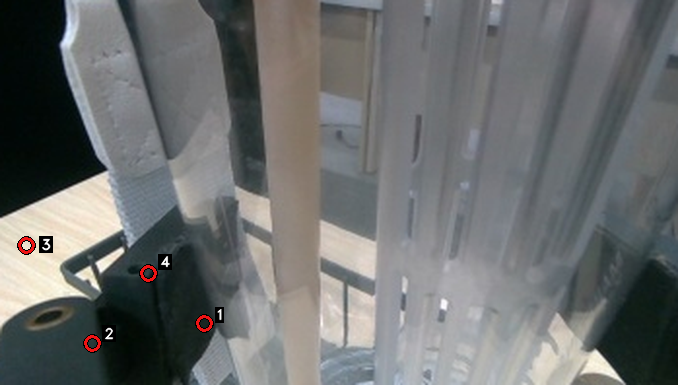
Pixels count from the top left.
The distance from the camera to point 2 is 2 inches.
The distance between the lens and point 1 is 3 inches.
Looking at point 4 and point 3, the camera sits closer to point 4.
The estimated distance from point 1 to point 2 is 1 inch.
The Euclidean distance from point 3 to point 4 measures 17 inches.
